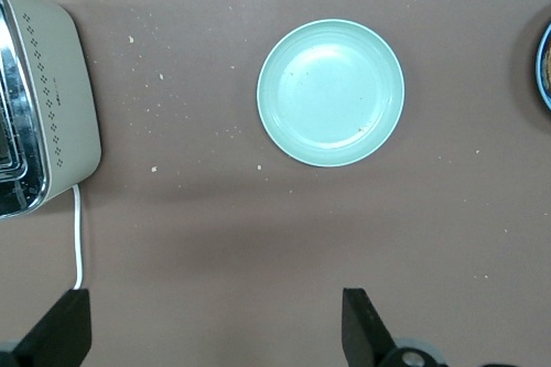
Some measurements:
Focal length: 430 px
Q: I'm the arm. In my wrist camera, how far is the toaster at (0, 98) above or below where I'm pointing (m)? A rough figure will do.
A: Roughly 0.08m up.
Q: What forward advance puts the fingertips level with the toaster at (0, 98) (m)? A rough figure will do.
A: About 0.26m.
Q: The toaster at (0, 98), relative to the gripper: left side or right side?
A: From what I can see, left.
